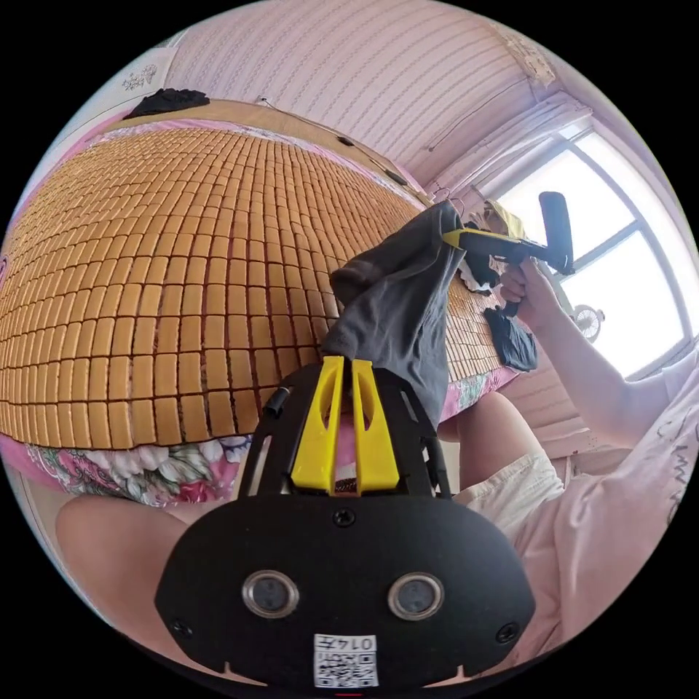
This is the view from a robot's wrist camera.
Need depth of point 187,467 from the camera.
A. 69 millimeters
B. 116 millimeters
B.

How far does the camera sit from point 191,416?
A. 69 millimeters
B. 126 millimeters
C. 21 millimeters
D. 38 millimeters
B.

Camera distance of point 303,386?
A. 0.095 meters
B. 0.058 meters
A.

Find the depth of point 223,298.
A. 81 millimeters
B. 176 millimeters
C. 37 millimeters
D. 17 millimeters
B.

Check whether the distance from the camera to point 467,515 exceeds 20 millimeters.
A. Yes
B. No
A.

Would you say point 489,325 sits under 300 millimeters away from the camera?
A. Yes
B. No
B.

